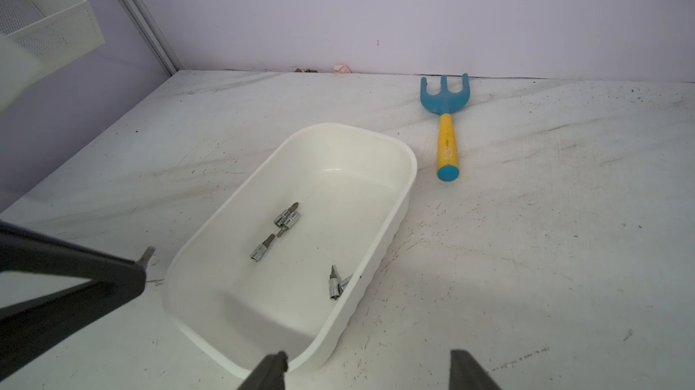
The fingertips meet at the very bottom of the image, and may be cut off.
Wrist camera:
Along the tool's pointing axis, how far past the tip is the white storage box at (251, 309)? 14cm
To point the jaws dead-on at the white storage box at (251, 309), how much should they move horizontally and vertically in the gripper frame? left 11cm, down 12cm
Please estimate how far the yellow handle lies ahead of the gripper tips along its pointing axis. 28cm
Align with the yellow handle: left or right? right
